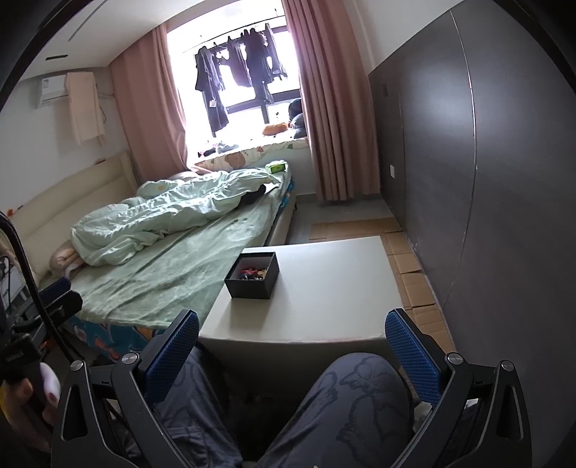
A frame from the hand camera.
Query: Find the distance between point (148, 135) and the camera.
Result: That's 70.7 in.
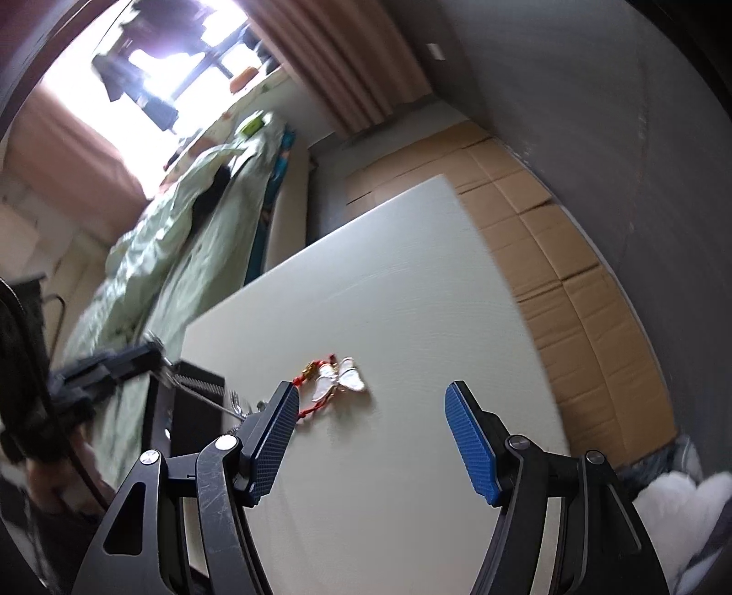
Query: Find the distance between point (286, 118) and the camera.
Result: That's 50.1 in.
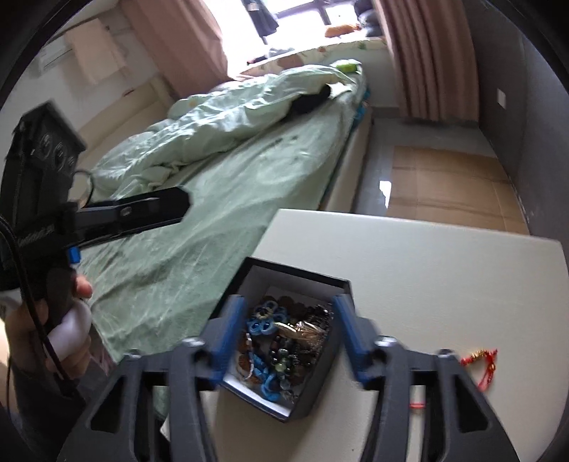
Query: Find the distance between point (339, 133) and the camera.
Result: That's 22.7 in.
